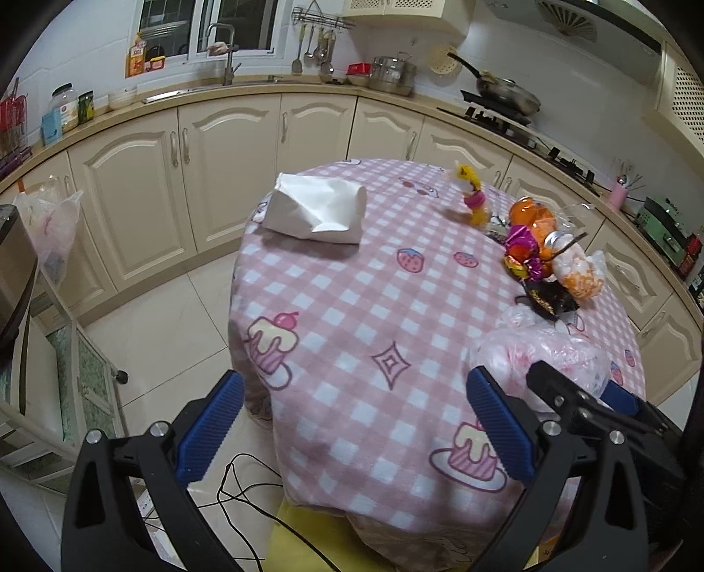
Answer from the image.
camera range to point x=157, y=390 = 72.1 cm
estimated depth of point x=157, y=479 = 4.4 cm
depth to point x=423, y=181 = 40.2 cm
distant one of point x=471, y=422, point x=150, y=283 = point x=150, y=283
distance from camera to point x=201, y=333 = 92.0 cm
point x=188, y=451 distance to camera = 6.1 cm
